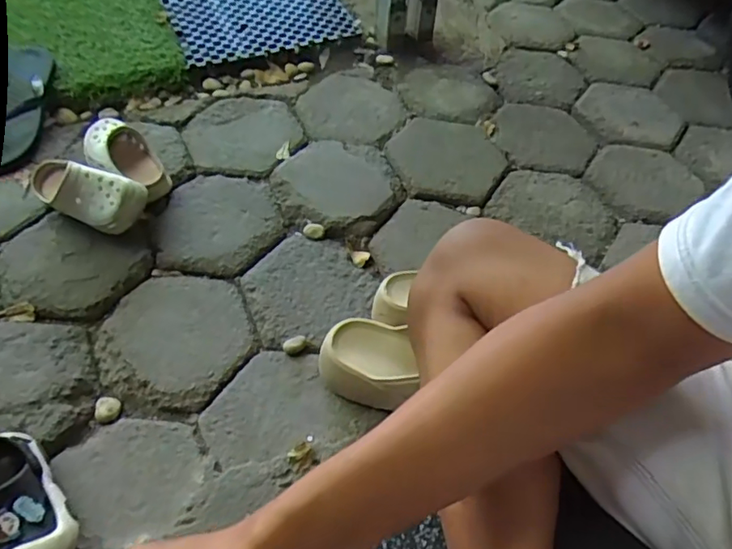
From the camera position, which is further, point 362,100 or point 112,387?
point 362,100

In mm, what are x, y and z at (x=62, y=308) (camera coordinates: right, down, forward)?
(-403, 45, 745)

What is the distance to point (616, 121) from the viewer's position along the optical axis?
1.067 metres

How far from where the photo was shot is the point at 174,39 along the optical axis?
3.559 ft

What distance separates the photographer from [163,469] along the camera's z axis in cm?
62.1

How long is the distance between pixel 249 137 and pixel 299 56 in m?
0.240

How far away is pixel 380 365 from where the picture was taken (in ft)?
2.135

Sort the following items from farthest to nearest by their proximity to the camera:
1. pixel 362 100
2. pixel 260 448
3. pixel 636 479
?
pixel 362 100
pixel 260 448
pixel 636 479

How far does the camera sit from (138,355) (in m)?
0.708

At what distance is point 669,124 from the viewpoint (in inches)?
42.51

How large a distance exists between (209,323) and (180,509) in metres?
0.237

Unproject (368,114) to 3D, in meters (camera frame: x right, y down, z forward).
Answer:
(0.004, -0.294, 1.027)

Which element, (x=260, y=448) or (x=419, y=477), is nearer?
(x=419, y=477)

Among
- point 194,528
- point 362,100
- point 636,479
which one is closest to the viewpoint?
point 636,479

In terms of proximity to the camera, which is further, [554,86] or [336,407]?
[554,86]

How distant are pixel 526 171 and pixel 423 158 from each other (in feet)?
0.594

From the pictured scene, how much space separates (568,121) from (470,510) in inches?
35.14

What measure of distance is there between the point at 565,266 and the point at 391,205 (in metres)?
0.447

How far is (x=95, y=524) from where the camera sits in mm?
581

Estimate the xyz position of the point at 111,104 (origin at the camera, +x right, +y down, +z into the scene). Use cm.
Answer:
(-45.2, -30.1, 99.3)

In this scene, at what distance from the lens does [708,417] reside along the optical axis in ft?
1.209

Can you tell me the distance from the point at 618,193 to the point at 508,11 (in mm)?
602

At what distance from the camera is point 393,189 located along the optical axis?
89.5 centimetres
